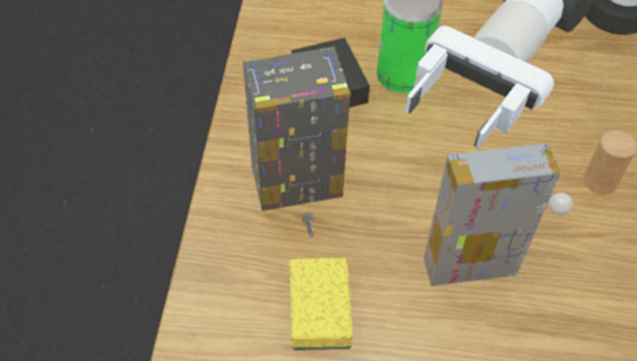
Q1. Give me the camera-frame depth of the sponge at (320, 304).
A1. 78.2 cm

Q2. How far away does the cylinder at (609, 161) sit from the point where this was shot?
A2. 86.2 cm

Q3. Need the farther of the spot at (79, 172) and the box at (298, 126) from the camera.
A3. the spot at (79, 172)

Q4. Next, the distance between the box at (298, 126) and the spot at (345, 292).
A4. 17.1 cm

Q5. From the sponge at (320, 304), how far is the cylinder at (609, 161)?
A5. 34.6 cm

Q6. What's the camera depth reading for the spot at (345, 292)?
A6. 79.0 cm

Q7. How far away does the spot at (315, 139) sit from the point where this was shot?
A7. 80.6 cm

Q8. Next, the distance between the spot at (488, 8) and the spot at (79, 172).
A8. 119.1 cm

